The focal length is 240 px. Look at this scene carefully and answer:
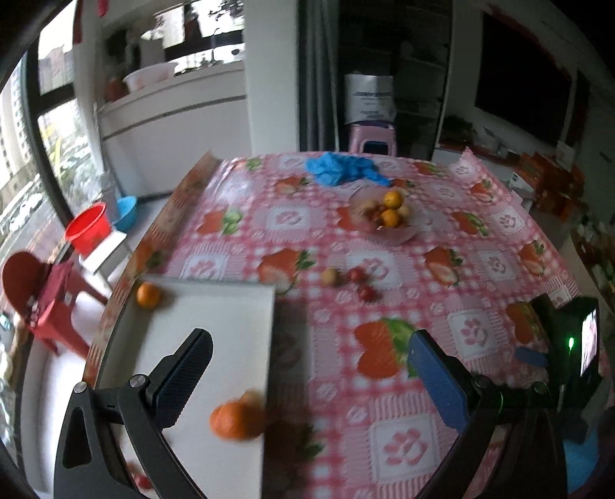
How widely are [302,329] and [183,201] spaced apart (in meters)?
0.382

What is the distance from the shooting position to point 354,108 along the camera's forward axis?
1127 mm

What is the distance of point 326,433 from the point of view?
7.53 inches

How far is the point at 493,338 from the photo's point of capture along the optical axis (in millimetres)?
247

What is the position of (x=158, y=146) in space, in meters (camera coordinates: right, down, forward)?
(-1.005, -0.772, 1.193)

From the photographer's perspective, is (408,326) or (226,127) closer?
(408,326)

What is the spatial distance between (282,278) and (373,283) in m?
0.126

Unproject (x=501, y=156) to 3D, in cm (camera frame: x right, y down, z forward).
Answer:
(196.9, -109.2, 166.4)

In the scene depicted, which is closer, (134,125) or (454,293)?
(454,293)

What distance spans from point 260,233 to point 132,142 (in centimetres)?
153.6

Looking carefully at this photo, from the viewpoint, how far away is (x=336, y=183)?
0.498m

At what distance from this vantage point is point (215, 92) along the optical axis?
3.362ft

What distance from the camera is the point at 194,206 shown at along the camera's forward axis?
45.4cm

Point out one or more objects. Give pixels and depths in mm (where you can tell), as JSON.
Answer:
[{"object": "white tray", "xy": [215, 330], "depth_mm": 266}, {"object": "red chair", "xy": [35, 296]}, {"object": "orange", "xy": [148, 294], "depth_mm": 266}]

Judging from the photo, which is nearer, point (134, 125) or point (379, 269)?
point (379, 269)

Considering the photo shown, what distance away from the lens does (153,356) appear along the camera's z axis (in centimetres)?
23.3

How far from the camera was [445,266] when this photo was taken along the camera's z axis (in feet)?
1.113

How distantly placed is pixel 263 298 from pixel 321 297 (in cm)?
7.4
